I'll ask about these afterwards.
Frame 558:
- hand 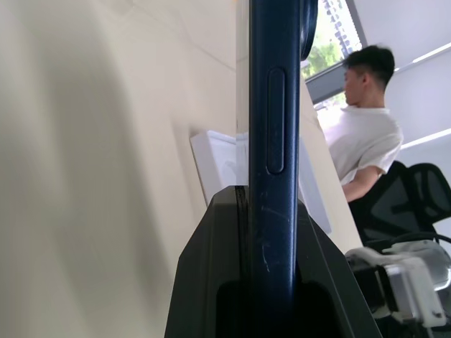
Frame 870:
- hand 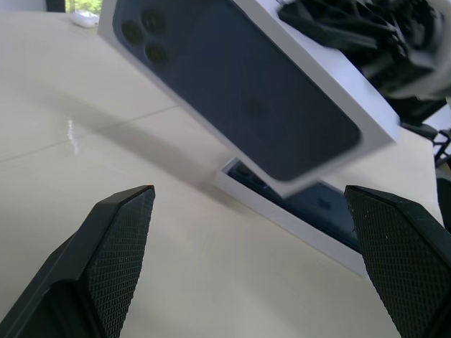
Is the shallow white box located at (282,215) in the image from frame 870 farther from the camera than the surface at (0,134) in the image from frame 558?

yes

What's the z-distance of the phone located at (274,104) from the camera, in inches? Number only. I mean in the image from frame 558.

2.3

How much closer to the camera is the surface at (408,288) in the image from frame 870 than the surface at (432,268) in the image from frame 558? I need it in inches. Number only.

8.0

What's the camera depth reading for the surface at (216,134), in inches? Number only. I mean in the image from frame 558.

11.2

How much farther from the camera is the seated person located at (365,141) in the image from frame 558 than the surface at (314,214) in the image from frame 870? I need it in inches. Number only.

32.1

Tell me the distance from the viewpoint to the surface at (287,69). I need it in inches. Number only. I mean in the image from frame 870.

6.0

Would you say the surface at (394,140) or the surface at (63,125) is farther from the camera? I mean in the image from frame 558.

surface at (394,140)

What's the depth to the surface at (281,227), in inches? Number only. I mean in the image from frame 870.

10.7

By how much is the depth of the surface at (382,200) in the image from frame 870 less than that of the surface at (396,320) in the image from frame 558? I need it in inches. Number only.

6.1

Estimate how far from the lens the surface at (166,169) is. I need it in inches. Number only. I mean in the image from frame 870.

11.2

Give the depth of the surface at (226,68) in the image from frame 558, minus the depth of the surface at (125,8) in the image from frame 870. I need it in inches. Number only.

8.3

